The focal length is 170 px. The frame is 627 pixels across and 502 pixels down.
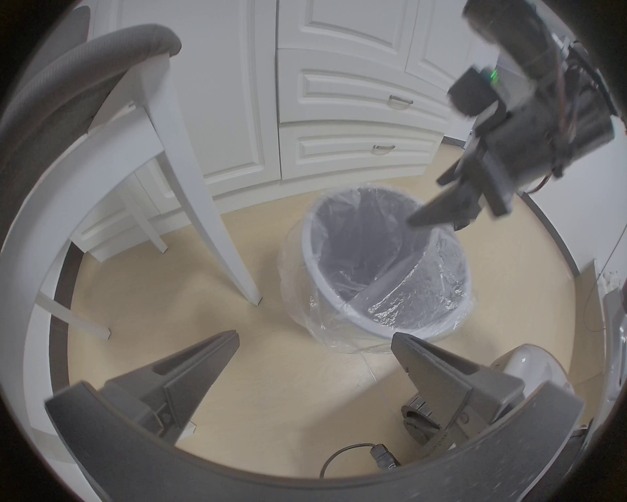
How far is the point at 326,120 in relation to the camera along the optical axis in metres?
0.405

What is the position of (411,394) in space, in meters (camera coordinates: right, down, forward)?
(0.217, 0.314, 0.267)

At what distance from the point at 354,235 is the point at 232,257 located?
19.3 cm

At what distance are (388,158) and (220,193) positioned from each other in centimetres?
64.7

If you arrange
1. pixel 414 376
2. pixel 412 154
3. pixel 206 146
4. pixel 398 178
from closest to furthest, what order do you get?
pixel 414 376 < pixel 206 146 < pixel 412 154 < pixel 398 178

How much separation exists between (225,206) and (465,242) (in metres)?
0.906

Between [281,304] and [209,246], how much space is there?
0.232 m

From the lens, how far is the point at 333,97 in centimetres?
35.2

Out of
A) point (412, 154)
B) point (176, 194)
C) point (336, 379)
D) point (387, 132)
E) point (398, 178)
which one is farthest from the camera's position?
point (398, 178)

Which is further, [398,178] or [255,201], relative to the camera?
[398,178]

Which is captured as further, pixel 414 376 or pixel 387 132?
pixel 387 132

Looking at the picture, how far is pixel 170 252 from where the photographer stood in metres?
0.435

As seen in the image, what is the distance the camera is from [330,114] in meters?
0.389

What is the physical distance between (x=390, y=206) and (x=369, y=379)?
1.130 ft

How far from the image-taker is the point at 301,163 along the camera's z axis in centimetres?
50.0

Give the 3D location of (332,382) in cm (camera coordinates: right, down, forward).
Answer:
(4.1, 26.4, 28.7)

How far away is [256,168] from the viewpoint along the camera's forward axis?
1.490ft

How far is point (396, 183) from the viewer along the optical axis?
71.0cm

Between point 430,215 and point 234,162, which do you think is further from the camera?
point 234,162

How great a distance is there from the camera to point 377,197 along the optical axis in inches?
10.12

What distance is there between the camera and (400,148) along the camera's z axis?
0.584 m

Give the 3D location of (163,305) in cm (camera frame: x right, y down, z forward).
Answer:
(-39.2, 14.0, 34.2)

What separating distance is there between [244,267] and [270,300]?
0.491 feet
